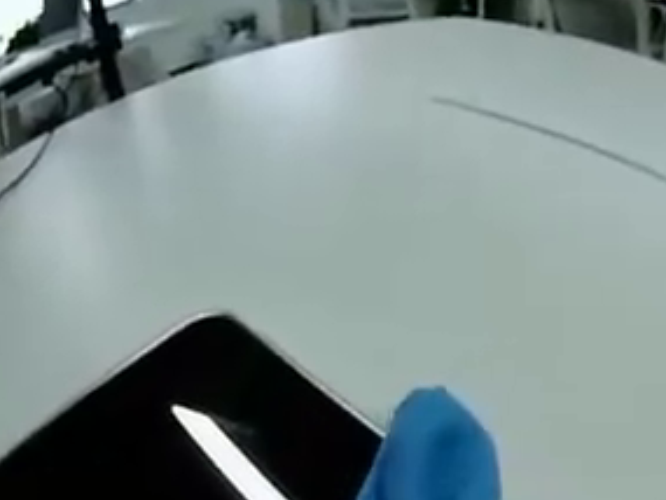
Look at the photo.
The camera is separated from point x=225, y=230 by 281 mm.
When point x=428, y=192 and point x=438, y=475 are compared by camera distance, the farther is point x=428, y=192.
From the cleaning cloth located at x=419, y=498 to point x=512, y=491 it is 48 mm.
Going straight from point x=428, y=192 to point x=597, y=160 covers 147 mm.
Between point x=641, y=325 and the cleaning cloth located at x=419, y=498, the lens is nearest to the cleaning cloth located at x=419, y=498.
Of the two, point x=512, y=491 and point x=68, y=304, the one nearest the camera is point x=512, y=491.
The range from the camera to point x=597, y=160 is 331 mm.
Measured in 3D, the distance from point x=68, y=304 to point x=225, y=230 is 98 mm.
